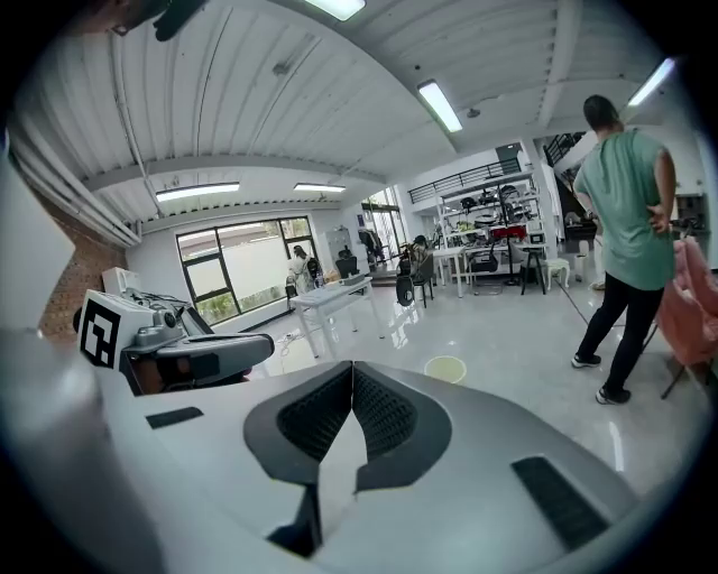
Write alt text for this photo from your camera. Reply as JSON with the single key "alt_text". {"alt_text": "Fisheye view past a grey gripper into a bright white workshop, with a person in a green shirt standing on the right and tables and shelves in the background."}
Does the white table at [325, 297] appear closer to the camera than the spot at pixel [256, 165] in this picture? yep
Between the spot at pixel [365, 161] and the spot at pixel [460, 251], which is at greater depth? the spot at pixel [365, 161]
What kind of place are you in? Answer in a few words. A bright indoor workshop or lab
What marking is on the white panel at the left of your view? It has a black-and-white square marker printed on it, like a fiducial tag.
